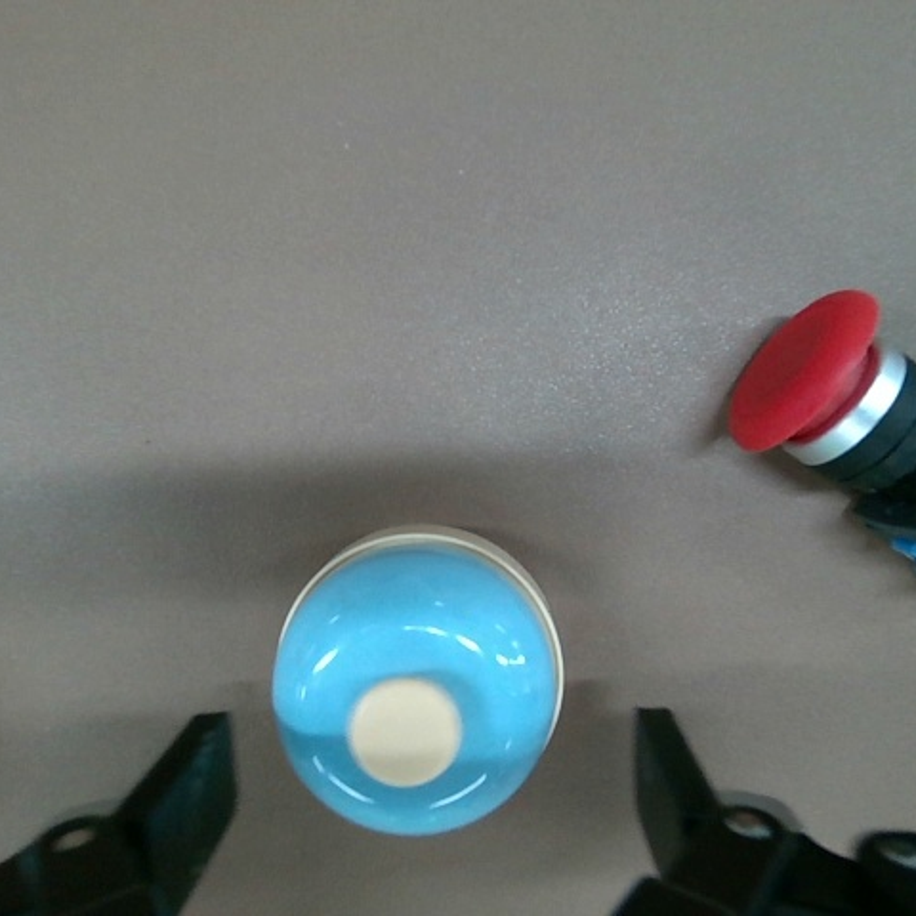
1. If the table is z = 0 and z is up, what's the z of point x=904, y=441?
around 0.032 m
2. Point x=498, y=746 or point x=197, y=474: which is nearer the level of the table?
point x=197, y=474
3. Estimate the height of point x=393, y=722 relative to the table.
around 0.036 m
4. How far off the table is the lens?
around 0.167 m
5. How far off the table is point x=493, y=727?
around 0.034 m
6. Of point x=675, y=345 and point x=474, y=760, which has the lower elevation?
point x=675, y=345
